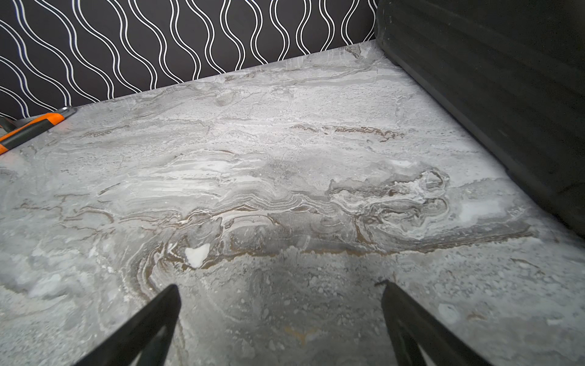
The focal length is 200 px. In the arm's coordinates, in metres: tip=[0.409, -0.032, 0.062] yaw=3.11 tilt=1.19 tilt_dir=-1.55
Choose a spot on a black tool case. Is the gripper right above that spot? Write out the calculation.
Black tool case: at (506, 95)
Where the gripper would land: (294, 318)
Error right in the image ≈ 0.166 m
Error up in the image ≈ 0.120 m
Image right, in the arm's axes = (cos(yaw), sin(yaw)) = (cos(3.11), sin(3.11)) = (-1.000, 0.032)
Image up, in the arm's axes = (-sin(yaw), cos(yaw)) = (-0.032, -1.000)
Move = error right × image right + error up × image up = 0.166 × (-1.000, 0.032) + 0.120 × (-0.032, -1.000) = (-0.170, -0.115) m
Goal = tip + move = (0.409, -0.032) + (-0.170, -0.115) = (0.239, -0.147) m
Distance to move = √((-0.170)² + (-0.115)²) = 0.205 m
Lined up (within 0.02 m)? 0.205 ≥ 0.02, so no
